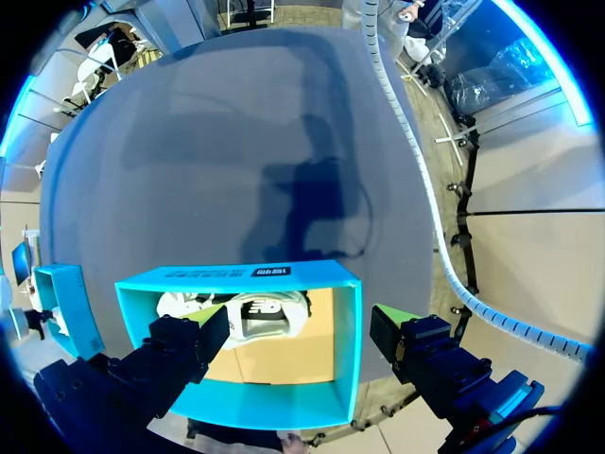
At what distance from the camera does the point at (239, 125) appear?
13.7 inches
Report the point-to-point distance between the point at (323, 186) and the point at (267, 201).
4.2 inches
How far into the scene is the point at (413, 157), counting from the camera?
14.5 inches
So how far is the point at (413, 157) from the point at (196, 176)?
18.1 inches
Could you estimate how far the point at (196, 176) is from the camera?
13.7 inches
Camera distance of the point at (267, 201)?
14.0 inches
